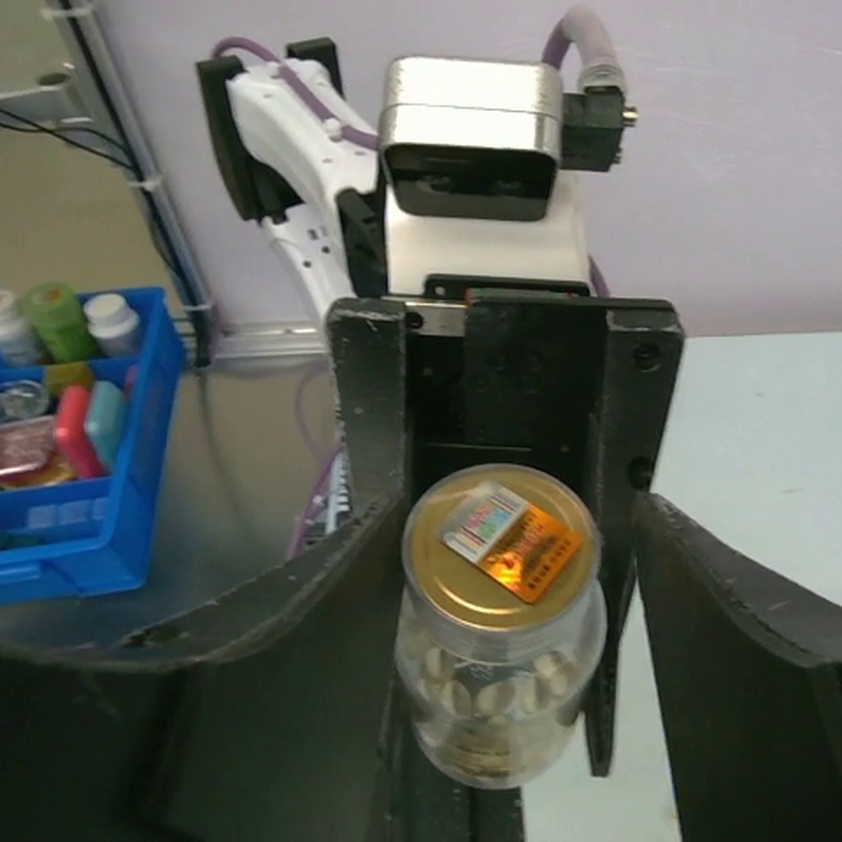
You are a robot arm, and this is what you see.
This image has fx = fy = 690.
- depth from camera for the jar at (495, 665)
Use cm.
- About 14.1 centimetres
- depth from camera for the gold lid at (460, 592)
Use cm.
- About 13.4 centimetres
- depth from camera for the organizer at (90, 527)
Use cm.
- About 62.7 centimetres
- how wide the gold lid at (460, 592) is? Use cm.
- About 4.0 centimetres
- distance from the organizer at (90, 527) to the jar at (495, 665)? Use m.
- About 0.629 metres
